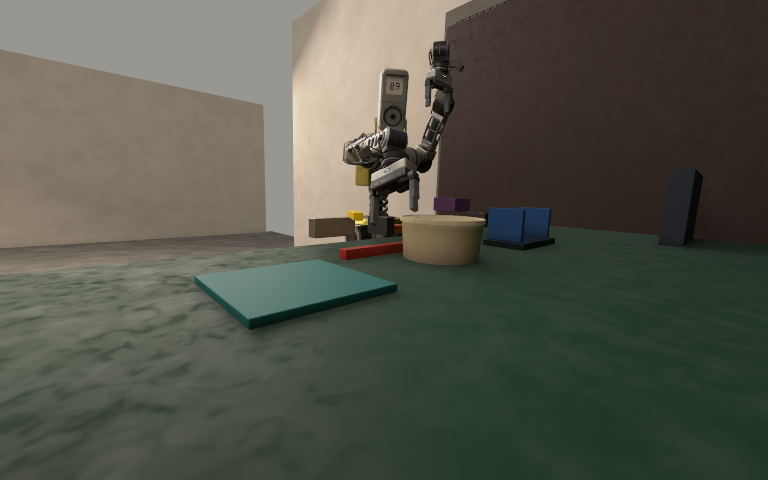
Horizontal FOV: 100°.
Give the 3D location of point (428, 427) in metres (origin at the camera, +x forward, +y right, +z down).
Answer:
(0.193, 0.027, 0.113)

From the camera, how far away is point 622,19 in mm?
1569

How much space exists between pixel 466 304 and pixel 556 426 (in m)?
0.219

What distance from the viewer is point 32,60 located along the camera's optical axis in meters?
5.220

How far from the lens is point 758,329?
1.183 feet

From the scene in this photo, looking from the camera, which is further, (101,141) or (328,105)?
(101,141)

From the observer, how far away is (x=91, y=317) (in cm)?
33.9

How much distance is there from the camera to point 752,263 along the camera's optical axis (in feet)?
2.504

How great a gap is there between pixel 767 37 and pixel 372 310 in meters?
1.941

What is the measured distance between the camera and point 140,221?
6442mm

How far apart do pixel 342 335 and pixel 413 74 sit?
8.925 ft

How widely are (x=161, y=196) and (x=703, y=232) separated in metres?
7.987

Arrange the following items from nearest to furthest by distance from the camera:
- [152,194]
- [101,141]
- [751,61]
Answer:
[751,61], [101,141], [152,194]

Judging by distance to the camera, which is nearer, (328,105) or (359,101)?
(359,101)

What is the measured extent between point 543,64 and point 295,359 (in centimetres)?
216.5

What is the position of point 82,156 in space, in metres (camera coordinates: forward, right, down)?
(5.757, -5.395, -1.494)

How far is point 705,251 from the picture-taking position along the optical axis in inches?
36.63

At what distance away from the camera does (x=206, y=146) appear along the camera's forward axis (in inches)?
278.43

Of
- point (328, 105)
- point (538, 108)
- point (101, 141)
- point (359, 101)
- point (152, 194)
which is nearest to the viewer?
point (538, 108)

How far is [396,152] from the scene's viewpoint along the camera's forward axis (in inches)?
30.62

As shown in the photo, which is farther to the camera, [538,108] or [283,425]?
[538,108]

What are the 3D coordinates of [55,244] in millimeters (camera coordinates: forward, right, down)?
(5663, -5782, 79)

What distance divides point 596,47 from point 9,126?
793.4cm
